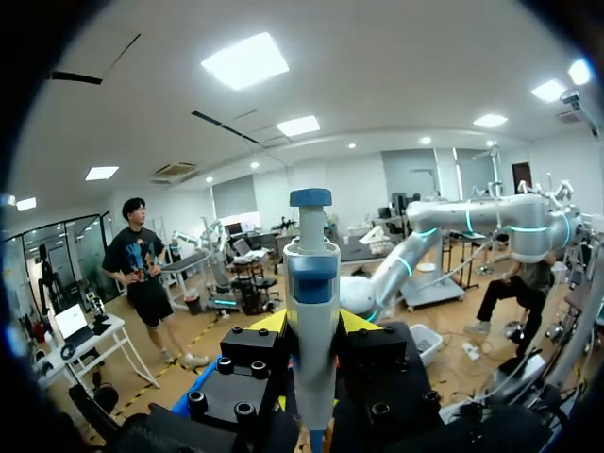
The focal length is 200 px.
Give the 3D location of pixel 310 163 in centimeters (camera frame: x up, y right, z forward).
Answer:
(197.4, -1.6, 521.5)

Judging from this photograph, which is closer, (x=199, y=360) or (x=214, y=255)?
(x=199, y=360)

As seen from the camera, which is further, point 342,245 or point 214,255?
point 214,255

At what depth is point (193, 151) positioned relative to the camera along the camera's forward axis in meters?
2.79

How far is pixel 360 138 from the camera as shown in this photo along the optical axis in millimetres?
3624

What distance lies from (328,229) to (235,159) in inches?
98.20

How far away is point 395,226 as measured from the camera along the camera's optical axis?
4680 mm

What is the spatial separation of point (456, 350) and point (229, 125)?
11.963 ft

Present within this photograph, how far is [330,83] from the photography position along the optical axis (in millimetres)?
1702

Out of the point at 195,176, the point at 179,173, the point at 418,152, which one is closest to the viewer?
the point at 179,173

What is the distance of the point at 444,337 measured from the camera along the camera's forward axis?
1.40 metres

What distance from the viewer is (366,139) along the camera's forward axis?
3743mm

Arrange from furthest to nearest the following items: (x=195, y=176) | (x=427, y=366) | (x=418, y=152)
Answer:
1. (x=418, y=152)
2. (x=195, y=176)
3. (x=427, y=366)

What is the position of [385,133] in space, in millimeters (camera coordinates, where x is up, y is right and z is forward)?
(1986, 1428, 3324)

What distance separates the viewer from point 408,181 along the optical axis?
16.386 feet

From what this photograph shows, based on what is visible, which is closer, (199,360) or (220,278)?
(199,360)

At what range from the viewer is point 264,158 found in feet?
13.56

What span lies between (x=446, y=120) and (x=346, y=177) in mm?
3055

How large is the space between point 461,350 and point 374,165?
487.8 centimetres

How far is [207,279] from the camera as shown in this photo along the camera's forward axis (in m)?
3.88

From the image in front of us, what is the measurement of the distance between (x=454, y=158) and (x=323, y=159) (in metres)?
4.02

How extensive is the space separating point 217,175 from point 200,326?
3789 mm

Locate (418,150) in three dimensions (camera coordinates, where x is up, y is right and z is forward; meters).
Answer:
(2.448, 3.050, 4.761)
